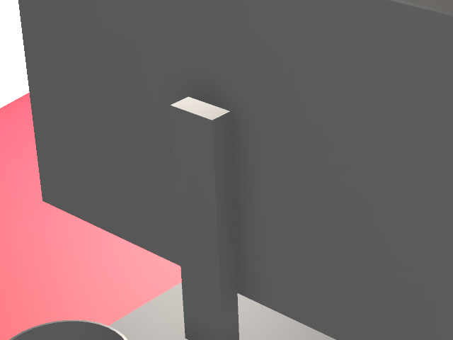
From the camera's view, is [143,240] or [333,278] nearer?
[333,278]

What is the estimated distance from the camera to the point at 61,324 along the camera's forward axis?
129.0cm

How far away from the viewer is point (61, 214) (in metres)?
1.559

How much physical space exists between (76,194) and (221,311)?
0.250m

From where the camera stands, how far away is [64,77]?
1315 millimetres

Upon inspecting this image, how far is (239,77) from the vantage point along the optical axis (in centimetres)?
112.6

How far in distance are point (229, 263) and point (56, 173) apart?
279mm

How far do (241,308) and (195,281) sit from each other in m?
0.113

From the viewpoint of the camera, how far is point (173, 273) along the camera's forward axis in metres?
1.425

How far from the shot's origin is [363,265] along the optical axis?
3.621 ft

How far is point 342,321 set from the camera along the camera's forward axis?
1150 millimetres

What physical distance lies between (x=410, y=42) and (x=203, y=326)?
0.425m

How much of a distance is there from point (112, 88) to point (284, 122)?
0.236m

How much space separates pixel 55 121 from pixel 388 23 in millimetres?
497

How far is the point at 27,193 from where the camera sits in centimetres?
161.6

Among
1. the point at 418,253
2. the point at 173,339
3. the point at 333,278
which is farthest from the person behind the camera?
the point at 173,339

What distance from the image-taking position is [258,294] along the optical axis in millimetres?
1222

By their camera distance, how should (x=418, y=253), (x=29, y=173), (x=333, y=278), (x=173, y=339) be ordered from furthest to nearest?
(x=29, y=173)
(x=173, y=339)
(x=333, y=278)
(x=418, y=253)

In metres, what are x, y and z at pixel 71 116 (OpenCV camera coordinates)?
(-0.169, -0.058, 1.332)

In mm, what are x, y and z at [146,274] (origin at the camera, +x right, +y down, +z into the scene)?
(-93, 122, 1425)

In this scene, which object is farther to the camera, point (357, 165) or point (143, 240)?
point (143, 240)

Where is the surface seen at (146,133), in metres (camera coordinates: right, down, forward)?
(-0.082, -0.037, 1.252)
